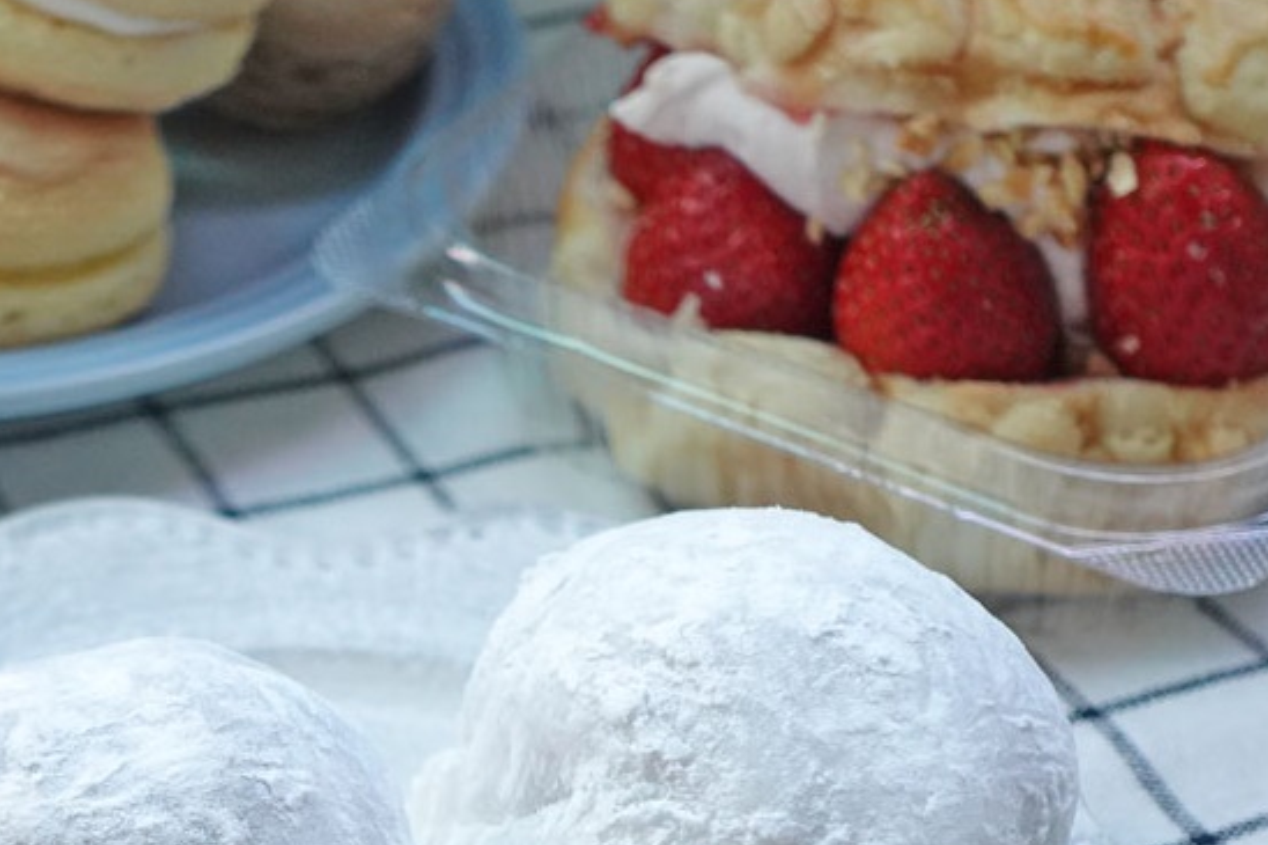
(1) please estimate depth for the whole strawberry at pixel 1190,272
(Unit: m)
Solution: ~0.560 m
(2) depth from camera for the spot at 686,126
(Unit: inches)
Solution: ~23.2 in
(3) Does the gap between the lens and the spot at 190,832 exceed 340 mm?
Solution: yes
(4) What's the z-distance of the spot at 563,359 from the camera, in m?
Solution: ~0.587 m
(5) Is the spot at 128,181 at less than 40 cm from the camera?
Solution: no
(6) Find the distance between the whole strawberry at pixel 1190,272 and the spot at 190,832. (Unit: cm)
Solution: ~21.1 cm
